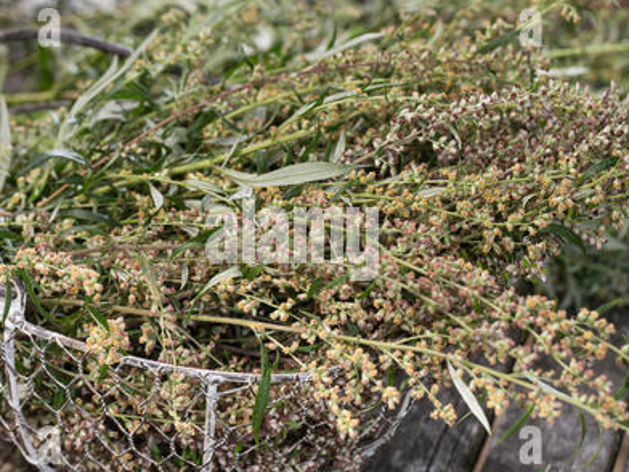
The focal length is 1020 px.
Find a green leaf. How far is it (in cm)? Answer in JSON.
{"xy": [291, 174], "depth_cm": 52.3}
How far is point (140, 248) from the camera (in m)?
0.53
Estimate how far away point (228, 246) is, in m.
0.51
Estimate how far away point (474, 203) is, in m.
0.52
